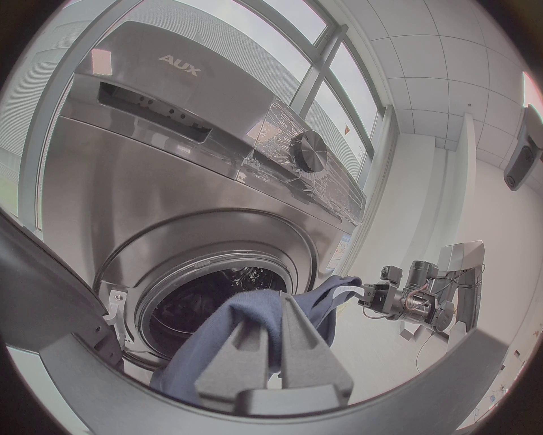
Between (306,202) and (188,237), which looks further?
(306,202)

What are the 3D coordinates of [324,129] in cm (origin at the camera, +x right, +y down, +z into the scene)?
(49.9, -81.3, 120.9)

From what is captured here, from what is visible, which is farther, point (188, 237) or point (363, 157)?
point (363, 157)

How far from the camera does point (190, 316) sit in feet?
1.013

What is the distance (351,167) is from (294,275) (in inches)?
74.67

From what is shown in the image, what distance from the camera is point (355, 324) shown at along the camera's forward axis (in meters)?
1.071

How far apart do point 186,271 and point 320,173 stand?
23.6cm

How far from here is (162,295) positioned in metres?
0.150

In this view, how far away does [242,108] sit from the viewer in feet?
0.420

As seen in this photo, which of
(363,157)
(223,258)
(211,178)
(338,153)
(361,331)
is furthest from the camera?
(363,157)

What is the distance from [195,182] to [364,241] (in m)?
2.572

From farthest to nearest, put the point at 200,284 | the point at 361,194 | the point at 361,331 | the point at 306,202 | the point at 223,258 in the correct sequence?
the point at 361,331
the point at 200,284
the point at 361,194
the point at 306,202
the point at 223,258

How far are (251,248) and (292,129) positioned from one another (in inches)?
6.95

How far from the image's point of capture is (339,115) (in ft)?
4.127

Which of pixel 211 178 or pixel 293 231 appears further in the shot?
pixel 293 231

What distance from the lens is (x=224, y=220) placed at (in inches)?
6.80

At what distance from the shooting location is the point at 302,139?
0.563 ft

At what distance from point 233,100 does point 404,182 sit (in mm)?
2757

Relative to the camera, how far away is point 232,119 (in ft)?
0.407

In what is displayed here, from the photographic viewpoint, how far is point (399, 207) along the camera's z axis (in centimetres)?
181.2

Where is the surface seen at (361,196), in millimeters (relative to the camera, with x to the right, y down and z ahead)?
(241, -54, 350)

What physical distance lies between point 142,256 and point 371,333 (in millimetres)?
1773

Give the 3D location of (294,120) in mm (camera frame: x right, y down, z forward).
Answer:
(32, -129, 174)
